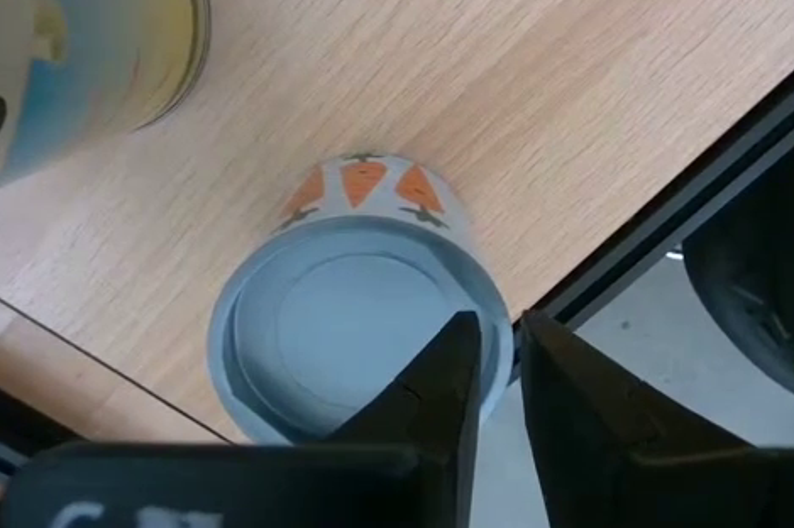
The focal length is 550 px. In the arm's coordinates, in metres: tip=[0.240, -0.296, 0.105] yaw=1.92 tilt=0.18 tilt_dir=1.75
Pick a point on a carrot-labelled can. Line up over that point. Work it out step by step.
Carrot-labelled can: at (356, 319)
Where the gripper would land: (483, 306)
Gap right in the picture ~ -0.027 m
Gap up in the picture ~ -0.005 m
Picture right, in the arm's axes = (cos(yaw), sin(yaw)) = (cos(1.92), sin(1.92)) = (-0.342, 0.940)
Picture up, in the arm's axes = (-sin(yaw), cos(yaw)) = (-0.940, -0.342)
Move = gap right * picture right + gap up * picture up = -0.027 * (-0.342, 0.940) + (-0.005) * (-0.940, -0.342) = (0.014, -0.024) m
Goal = tip + move = (0.240, -0.296) + (0.014, -0.024) = (0.254, -0.320) m
Length of the move = sqrt(0.014**2 + (-0.024)**2) = 0.028 m
Already lined up (within 0.02 m)? 0.028 >= 0.02, so no
